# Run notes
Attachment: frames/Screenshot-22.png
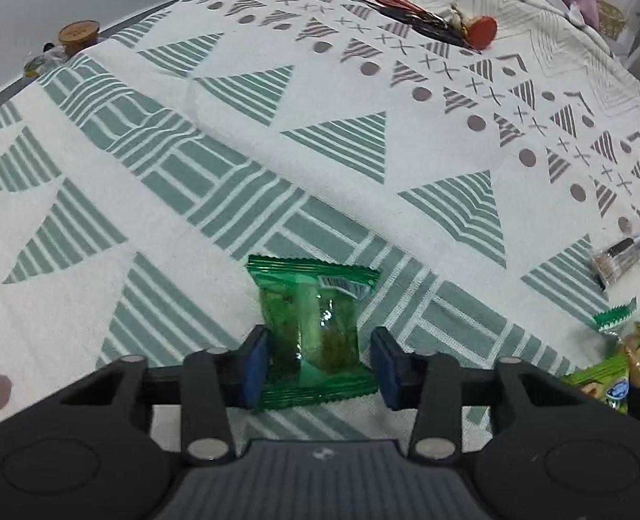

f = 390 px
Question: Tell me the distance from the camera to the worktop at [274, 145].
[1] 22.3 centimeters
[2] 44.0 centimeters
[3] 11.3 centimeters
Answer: 1

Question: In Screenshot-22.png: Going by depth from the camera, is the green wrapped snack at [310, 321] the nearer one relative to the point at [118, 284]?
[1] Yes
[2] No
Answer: 1

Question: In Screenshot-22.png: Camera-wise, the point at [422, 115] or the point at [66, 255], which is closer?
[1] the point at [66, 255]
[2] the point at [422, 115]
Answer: 1

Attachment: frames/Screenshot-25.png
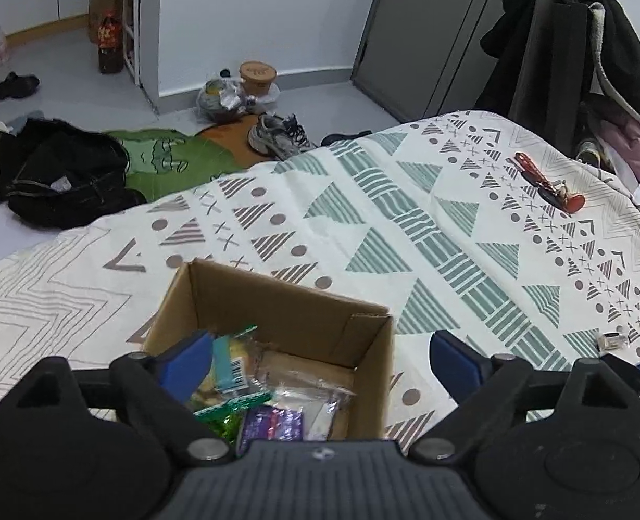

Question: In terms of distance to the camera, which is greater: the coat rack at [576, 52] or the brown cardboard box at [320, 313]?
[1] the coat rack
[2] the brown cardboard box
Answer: 1

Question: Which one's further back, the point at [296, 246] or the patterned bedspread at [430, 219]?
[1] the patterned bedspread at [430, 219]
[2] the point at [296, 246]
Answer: 1

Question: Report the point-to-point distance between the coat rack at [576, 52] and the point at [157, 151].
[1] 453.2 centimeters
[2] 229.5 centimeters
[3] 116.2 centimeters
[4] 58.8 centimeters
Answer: 3

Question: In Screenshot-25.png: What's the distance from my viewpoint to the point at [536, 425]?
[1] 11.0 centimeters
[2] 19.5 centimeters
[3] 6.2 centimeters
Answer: 3

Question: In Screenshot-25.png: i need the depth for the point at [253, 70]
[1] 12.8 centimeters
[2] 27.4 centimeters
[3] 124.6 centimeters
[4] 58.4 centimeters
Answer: 3

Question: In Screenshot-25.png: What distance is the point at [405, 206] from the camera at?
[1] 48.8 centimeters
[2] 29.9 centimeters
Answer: 1

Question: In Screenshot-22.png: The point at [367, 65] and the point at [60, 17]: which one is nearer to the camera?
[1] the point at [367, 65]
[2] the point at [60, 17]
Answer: 1

